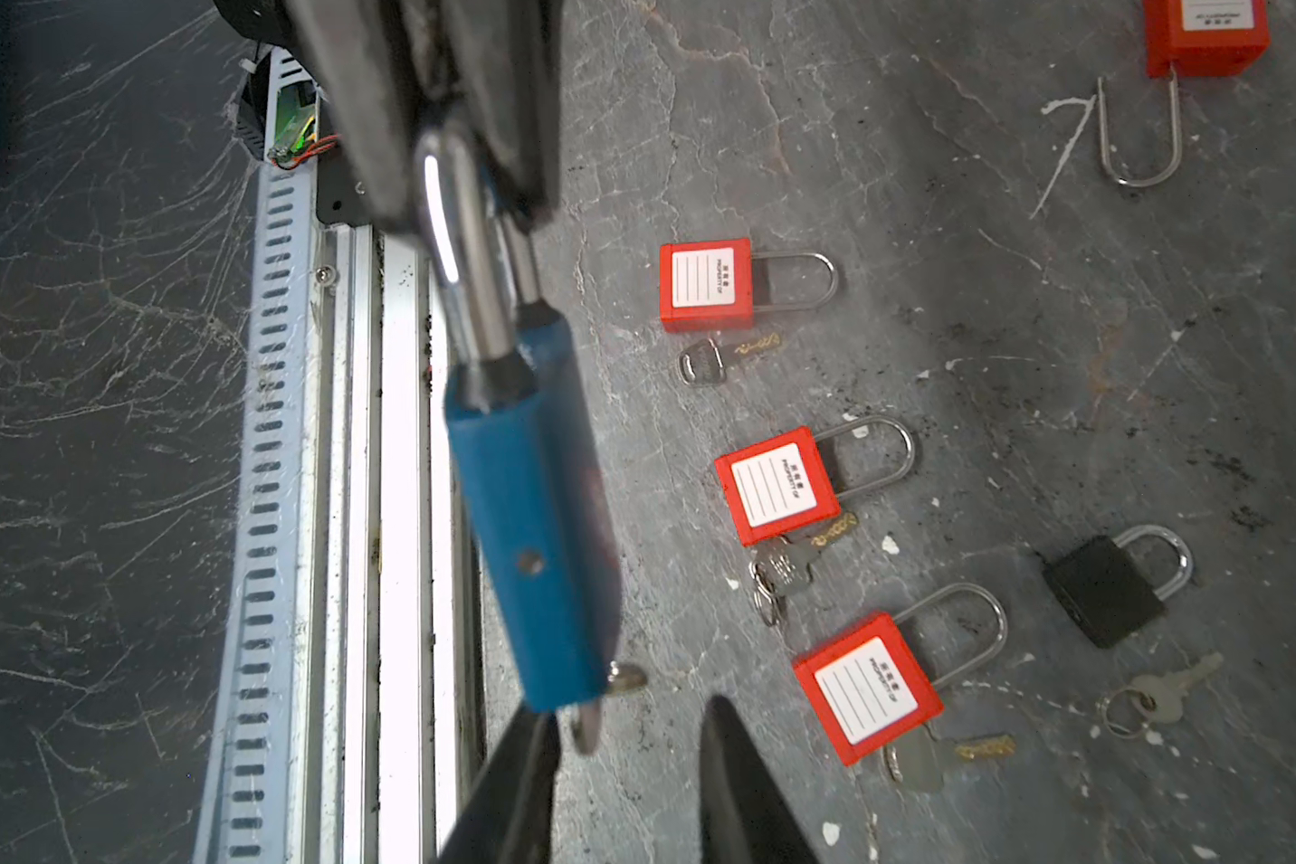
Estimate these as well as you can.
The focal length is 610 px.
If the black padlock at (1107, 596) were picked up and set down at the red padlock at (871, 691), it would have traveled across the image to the left.
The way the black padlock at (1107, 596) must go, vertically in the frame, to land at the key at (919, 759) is down.
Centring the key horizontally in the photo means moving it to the left.
